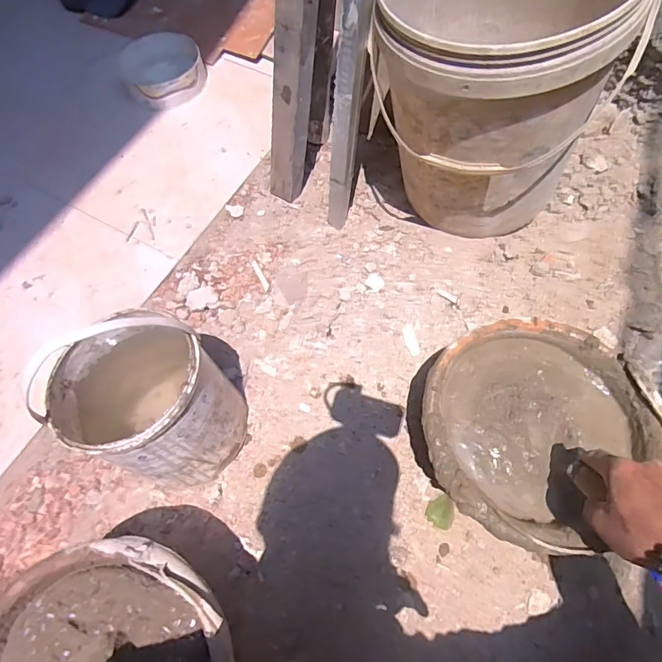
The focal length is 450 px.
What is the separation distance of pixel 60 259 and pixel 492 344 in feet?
2.398

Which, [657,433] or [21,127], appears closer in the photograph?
[657,433]

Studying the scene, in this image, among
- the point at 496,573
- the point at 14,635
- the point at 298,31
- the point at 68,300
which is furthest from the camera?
the point at 68,300

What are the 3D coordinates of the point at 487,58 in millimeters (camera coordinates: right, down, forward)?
(162, -281, 460)

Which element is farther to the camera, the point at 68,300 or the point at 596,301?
the point at 68,300

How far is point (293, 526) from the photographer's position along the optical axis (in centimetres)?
58.0

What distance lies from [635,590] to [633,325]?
372 mm

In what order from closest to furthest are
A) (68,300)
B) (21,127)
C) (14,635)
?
(14,635) < (68,300) < (21,127)

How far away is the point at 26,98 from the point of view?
1.186m

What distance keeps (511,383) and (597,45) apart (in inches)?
14.29

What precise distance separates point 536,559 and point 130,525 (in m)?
0.535

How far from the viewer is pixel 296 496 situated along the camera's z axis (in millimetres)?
591

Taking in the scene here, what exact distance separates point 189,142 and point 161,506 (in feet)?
2.258

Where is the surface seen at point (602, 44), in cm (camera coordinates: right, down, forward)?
(27.8, -29.4, 45.7)

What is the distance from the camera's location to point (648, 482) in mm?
364

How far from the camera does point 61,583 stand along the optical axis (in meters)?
0.454

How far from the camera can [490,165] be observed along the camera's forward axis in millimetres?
598

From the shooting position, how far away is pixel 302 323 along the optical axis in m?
0.729

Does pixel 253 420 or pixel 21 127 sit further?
pixel 21 127

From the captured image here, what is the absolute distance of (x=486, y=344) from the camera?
53.3 cm

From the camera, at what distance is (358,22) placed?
0.569 m

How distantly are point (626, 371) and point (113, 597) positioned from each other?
1.952 feet

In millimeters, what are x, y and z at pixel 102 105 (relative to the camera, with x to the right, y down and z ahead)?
(-679, -670, 1327)
